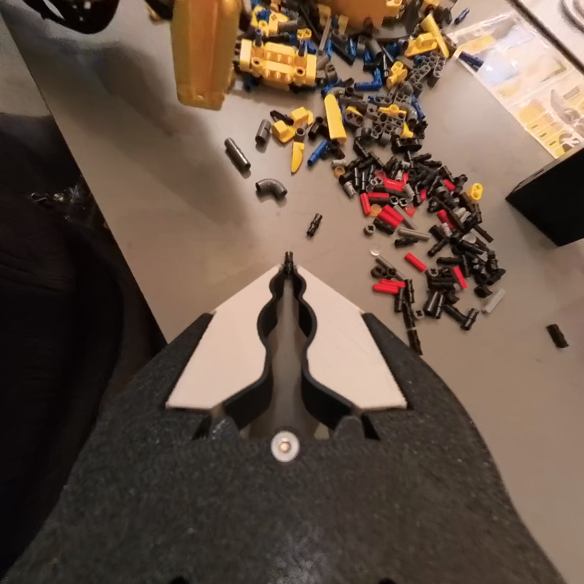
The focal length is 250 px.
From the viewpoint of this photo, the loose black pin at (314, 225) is 163 mm away.
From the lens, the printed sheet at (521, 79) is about 248 mm away.
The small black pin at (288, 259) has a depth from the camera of 155 mm.
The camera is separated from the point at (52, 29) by 180 mm.
